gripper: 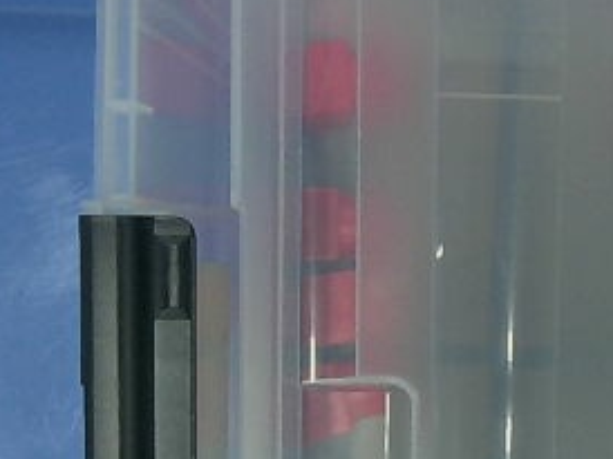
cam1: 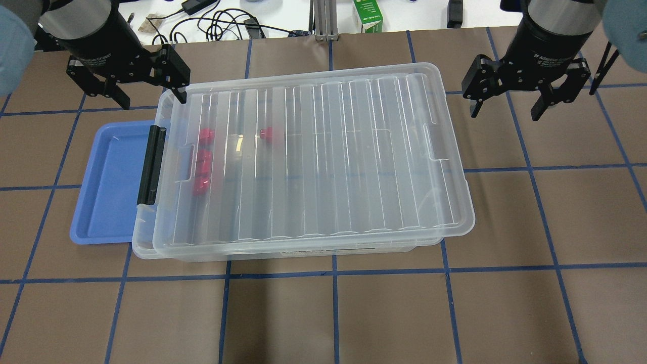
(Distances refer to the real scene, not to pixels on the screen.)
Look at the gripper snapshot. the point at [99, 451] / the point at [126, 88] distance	10.8cm.
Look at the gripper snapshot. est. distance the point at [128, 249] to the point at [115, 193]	1.9cm.
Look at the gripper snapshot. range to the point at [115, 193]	32.2cm.
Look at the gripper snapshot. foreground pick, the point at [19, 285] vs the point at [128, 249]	The point at [128, 249].
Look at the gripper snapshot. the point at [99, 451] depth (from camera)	31.3cm.
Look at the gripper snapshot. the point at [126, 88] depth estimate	32.2cm.
